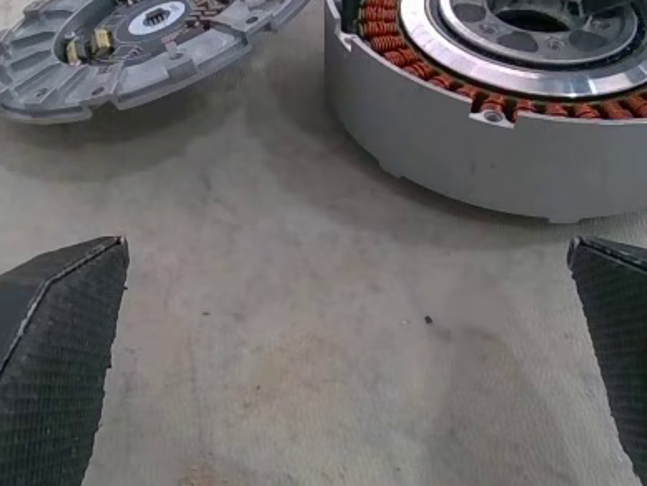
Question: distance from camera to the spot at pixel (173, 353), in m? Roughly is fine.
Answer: 0.11 m

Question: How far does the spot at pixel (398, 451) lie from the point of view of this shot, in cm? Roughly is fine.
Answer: 10 cm

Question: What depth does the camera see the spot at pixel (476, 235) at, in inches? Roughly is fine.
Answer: 5 in

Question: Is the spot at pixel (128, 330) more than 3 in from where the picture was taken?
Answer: Yes

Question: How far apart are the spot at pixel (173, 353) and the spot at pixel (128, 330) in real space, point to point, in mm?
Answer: 10 mm

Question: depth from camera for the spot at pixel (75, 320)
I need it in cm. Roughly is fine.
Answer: 8 cm

